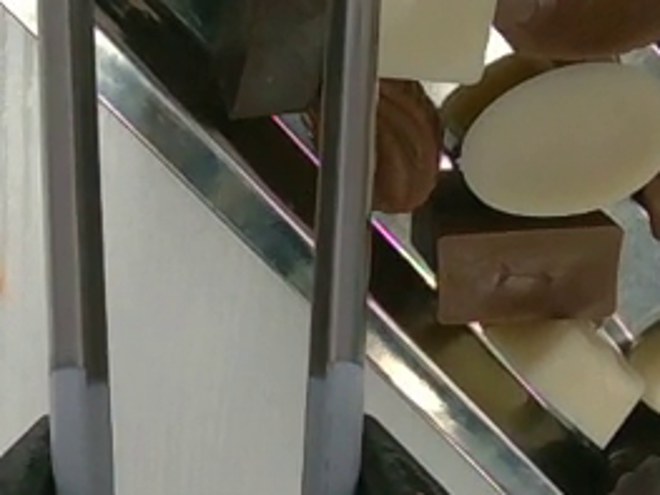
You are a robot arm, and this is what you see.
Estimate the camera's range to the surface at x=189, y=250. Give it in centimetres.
23.2 cm.
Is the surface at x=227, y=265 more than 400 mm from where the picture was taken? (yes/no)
No.
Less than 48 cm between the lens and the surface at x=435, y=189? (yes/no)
Yes.
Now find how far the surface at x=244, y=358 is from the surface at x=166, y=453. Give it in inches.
1.3 in.
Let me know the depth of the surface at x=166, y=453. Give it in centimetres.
25.6 cm.
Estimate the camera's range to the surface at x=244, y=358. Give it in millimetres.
245 mm.
